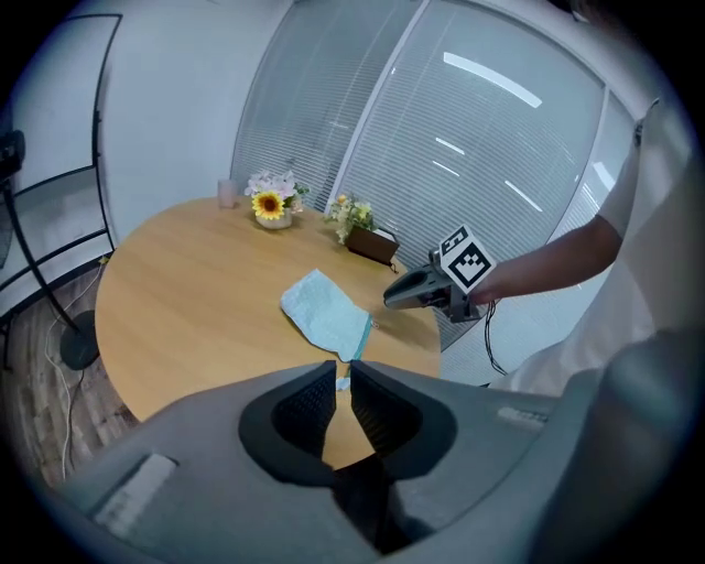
> If you measured straight from the spot at pixel (206,277) to the spot at pixel (483,301) with a ruler, what would you get? [cm] Number only.
54.8
> Estimate the true distance between the spot at pixel (478,255) and the spot at pixel (314,261). [cm] Number only.
41.3
> pouch visible?
yes
